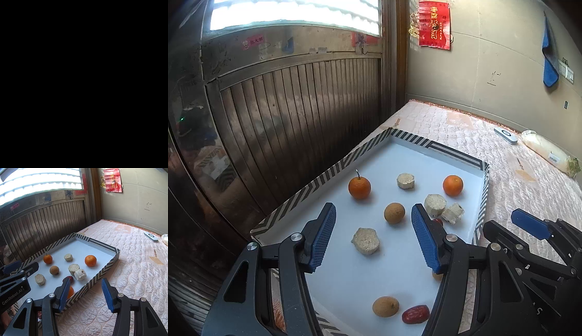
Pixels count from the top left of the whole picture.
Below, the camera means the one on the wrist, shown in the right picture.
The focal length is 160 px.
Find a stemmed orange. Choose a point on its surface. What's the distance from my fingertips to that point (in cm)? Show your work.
Where the fingertips would meet: pixel (372, 210), depth ~ 13.1 cm
Stemmed orange: pixel (360, 188), depth ~ 21.6 cm
Ahead = object depth - fingertip depth = 21.6 - 13.1 = 8.5 cm
Right of the fingertips ~ -1.8 cm
Down from the fingertips ~ -0.8 cm
Total distance = sqrt(ahead**2 + right**2 + down**2) = sqrt(8.5**2 + (-1.8)**2 + (-0.8)**2) = 8.7 cm
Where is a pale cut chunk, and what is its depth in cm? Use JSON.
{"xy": [366, 241], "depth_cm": 16.6}
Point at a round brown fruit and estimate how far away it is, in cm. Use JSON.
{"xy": [394, 212], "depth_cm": 18.9}
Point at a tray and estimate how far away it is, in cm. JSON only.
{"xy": [450, 153], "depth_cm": 28.3}
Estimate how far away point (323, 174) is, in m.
0.226
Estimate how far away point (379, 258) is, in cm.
16.4
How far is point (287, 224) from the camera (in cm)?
19.0
